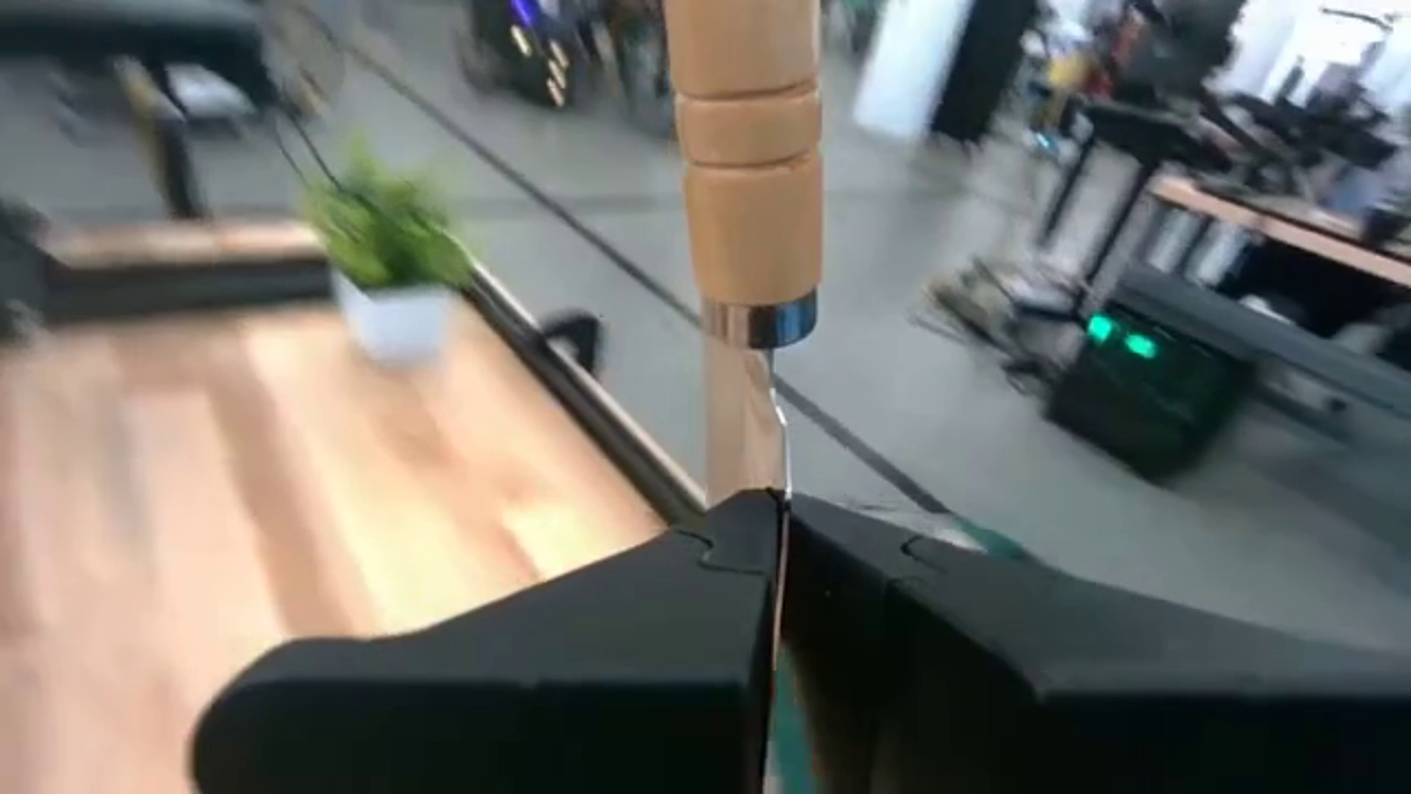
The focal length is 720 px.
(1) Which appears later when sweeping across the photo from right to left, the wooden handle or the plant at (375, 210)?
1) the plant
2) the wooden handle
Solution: 1)
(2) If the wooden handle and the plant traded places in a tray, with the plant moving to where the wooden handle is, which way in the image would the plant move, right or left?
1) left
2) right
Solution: 2)
